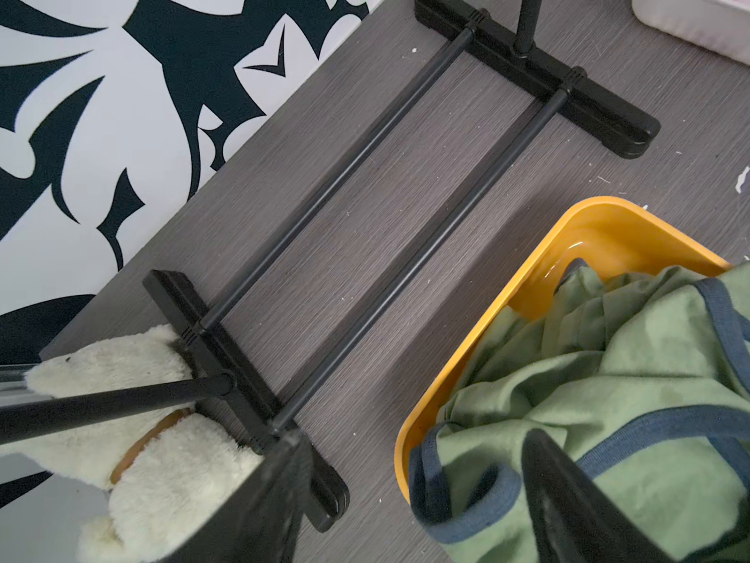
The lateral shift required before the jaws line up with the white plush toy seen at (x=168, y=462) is 25.2 centimetres to the left.
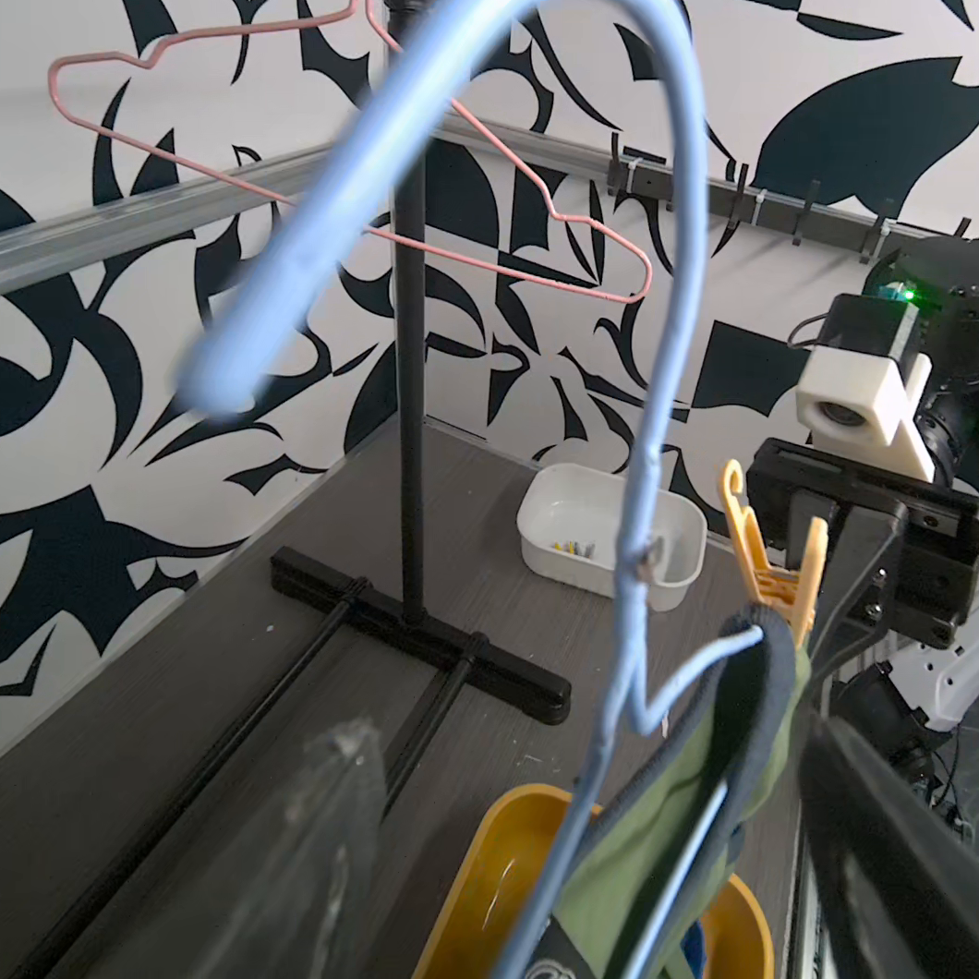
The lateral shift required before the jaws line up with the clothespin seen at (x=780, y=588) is 6.8 centimetres to the right.
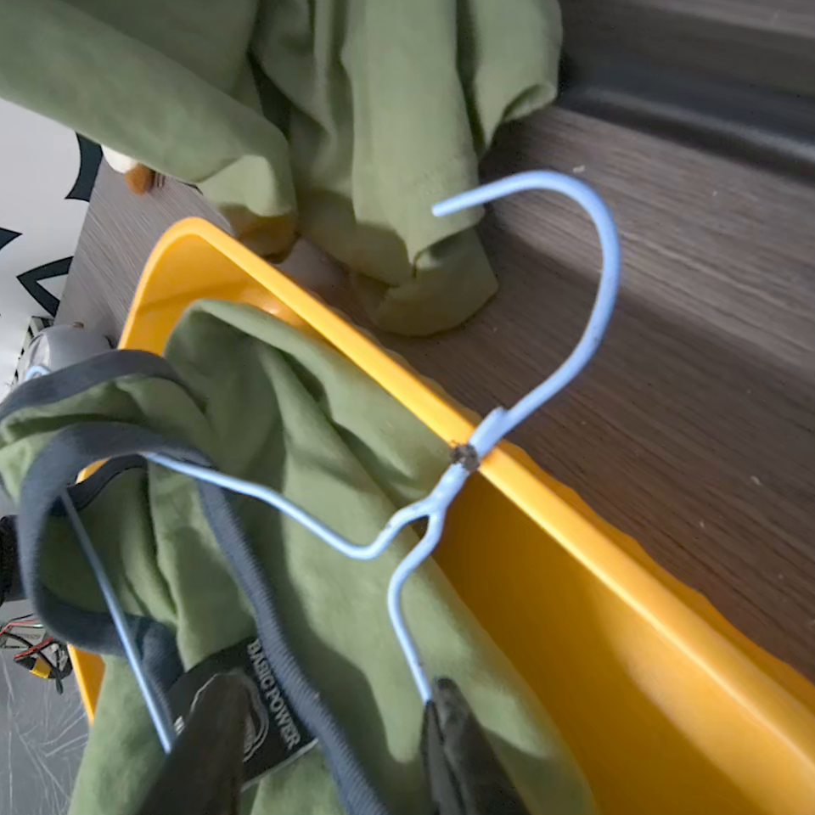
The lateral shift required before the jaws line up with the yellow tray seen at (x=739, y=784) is 10.5 centimetres to the right.
